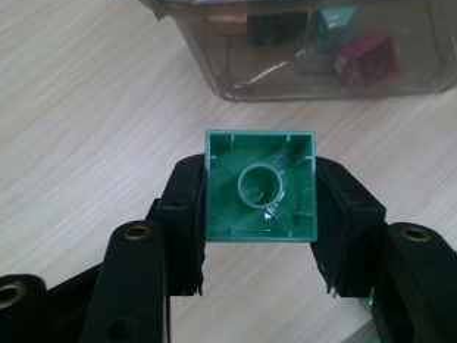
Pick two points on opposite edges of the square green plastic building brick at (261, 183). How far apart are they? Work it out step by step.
Actual span ~ 3.2 cm
Endpoints: (261, 131), (261, 240)
Apparent span = 240 - 131 = 109 px
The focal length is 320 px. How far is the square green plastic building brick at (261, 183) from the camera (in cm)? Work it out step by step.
Distance = focal length * actual span / apparent span = 320 * 3.2 / 109 = 9.4 cm
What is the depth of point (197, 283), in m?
0.079
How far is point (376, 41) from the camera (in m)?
0.168
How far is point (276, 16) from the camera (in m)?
0.148
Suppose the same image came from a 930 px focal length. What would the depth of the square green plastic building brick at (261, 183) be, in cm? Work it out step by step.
Distance = focal length * actual span / apparent span = 930 * 3.2 / 109 = 27.3 cm
